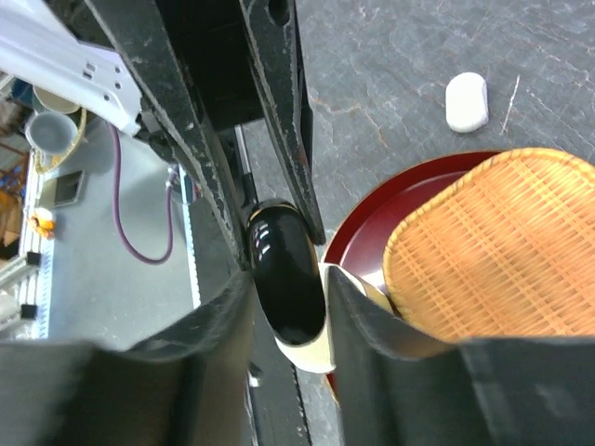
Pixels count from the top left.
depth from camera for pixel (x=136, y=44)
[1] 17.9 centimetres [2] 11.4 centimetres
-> [2]
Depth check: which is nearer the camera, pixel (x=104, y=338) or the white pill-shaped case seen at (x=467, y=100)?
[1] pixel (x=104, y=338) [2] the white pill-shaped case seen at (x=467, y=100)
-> [2]
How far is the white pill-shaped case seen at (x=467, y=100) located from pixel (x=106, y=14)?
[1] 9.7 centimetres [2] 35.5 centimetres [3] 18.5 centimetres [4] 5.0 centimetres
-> [2]
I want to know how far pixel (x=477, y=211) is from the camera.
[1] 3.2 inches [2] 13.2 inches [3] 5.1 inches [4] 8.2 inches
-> [2]
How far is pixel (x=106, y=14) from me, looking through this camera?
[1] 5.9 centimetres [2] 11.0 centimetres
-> [2]
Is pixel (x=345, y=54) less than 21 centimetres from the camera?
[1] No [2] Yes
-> [1]
